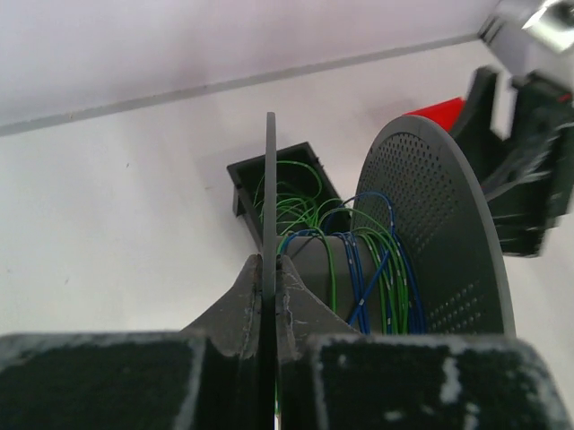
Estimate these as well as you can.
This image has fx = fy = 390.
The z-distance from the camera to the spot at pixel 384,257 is 16.8 cm.
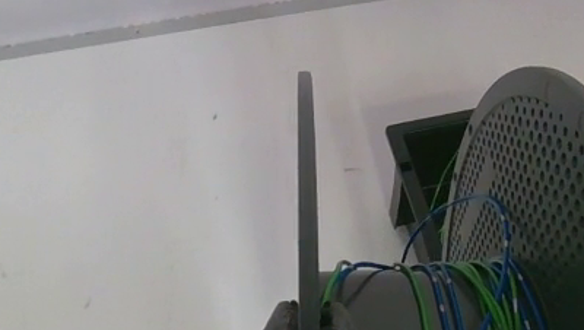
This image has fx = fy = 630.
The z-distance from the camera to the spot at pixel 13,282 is 47.0 cm.
